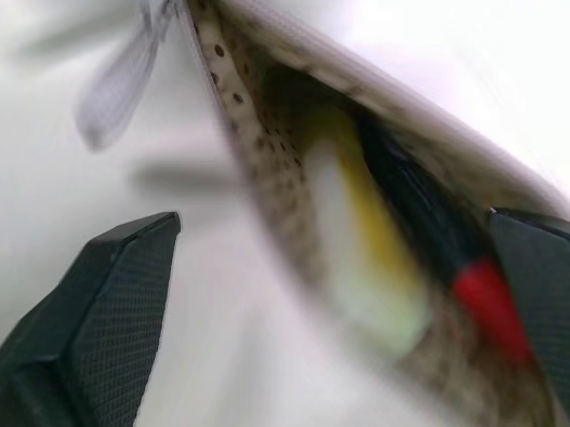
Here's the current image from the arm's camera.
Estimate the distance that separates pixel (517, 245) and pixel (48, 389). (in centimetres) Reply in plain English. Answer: About 8.7 centimetres, straight-line.
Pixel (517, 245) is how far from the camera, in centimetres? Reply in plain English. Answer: I'd estimate 8.8 centimetres.
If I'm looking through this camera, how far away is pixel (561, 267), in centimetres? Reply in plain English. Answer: It's about 7.3 centimetres away.
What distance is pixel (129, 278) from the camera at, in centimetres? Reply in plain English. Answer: Depth: 7.4 centimetres.
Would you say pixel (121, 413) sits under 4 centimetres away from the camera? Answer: no
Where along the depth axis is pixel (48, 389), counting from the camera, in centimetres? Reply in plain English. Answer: Looks like 5.7 centimetres.
